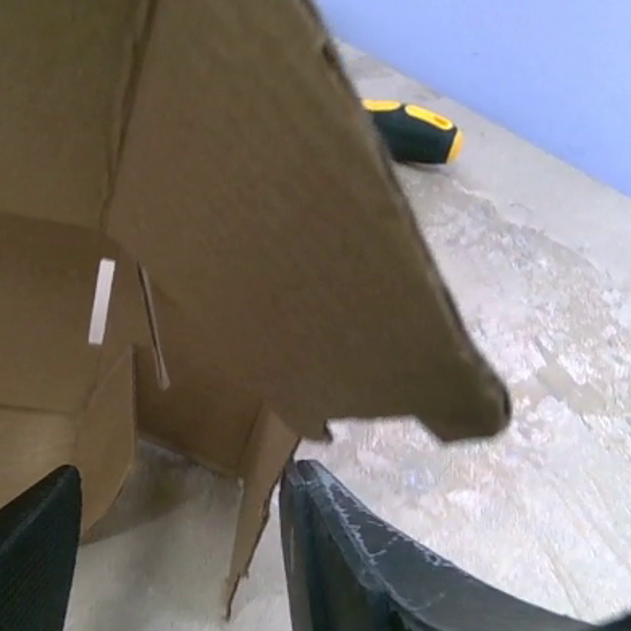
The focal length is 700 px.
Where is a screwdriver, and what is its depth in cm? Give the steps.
Position in the image: (423, 137)
Endpoints: (409, 162), (414, 104)
Span in pixels = sqrt((414 - 409)^2 + (162 - 104)^2) = 58 px
Actual span: about 3.2 cm
Distance = focal length * actual span / span in pixels = 700 * 3.2 / 58 = 38.6 cm
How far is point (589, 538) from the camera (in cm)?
22.9
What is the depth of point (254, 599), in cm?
19.0
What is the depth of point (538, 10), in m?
0.488
